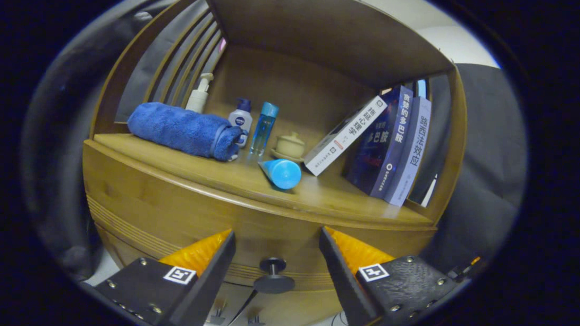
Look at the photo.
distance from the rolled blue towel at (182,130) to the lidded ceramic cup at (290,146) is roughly 24.1 cm
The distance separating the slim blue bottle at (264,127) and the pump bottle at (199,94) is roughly 18.5 cm.
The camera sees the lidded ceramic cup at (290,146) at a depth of 38.1 cm.
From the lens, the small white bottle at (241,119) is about 38.9 cm away.
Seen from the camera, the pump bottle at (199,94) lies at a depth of 33.7 cm.
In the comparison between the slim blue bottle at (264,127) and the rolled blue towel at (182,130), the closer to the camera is the rolled blue towel.
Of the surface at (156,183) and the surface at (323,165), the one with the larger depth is the surface at (323,165).
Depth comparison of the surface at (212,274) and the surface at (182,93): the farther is the surface at (182,93).
